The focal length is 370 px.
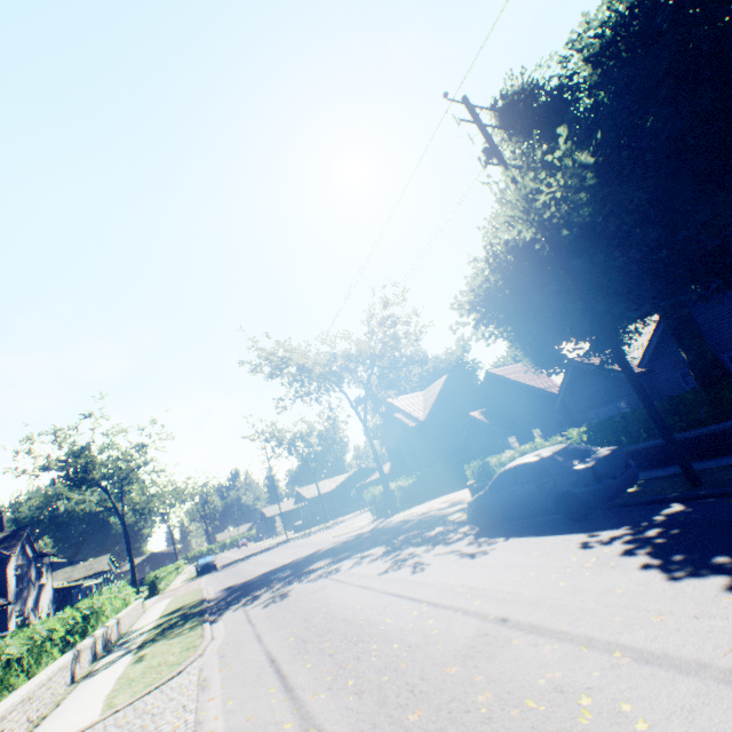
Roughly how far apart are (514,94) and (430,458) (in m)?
31.0

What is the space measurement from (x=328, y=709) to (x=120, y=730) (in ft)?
13.7

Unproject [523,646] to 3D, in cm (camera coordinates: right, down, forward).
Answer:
(182, 325, 424)

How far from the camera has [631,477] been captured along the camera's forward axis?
28.2ft

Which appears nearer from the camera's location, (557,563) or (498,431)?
(557,563)

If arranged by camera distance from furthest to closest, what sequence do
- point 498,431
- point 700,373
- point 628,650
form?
point 498,431 → point 700,373 → point 628,650

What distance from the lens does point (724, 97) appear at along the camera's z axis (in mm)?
7789

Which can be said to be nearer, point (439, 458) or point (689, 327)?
point (689, 327)

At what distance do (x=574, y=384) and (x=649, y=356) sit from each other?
403 centimetres

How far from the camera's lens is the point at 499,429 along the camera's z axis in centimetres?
2692

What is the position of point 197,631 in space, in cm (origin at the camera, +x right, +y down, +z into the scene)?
(-501, 789, 1086)

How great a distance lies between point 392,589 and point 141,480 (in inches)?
2184

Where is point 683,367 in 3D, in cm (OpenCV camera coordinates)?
(1573, 9, 1814)

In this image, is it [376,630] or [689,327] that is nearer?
[376,630]

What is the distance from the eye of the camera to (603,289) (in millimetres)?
10820

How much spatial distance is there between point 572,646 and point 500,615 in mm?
1445

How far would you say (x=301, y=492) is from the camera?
210ft

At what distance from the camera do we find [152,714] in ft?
19.8

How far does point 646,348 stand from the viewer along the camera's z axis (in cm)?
1897

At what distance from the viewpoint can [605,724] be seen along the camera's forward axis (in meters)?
2.80

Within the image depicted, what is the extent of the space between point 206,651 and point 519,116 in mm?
17704

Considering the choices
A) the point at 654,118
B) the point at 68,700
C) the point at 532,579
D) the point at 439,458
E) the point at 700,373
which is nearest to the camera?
the point at 532,579

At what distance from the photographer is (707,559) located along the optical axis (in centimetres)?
472
